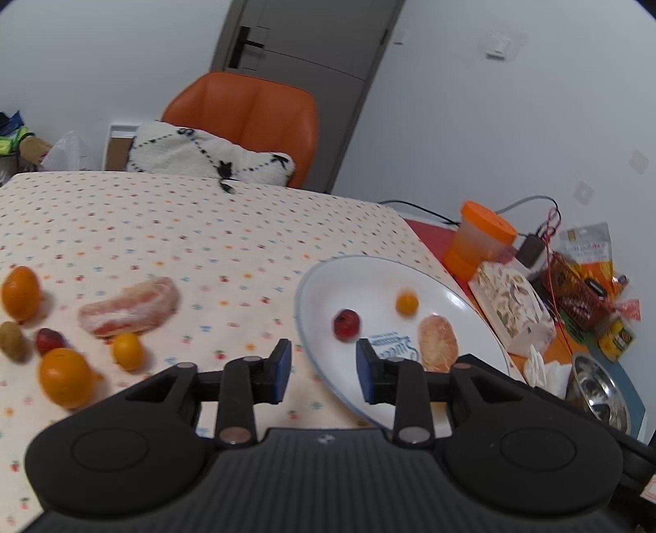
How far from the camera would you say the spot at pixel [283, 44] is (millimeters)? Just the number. 1211
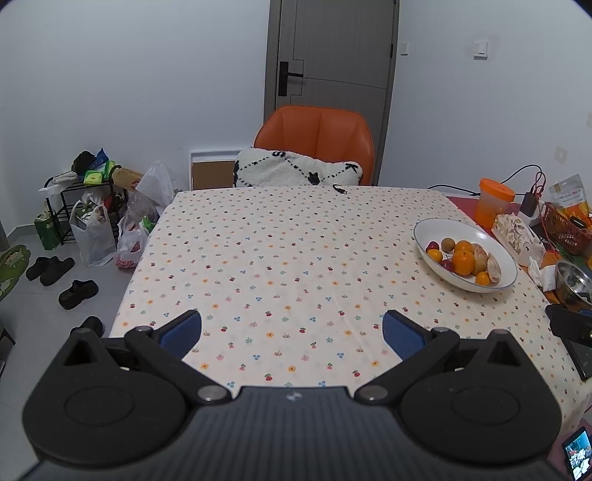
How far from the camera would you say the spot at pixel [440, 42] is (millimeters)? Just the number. 1036
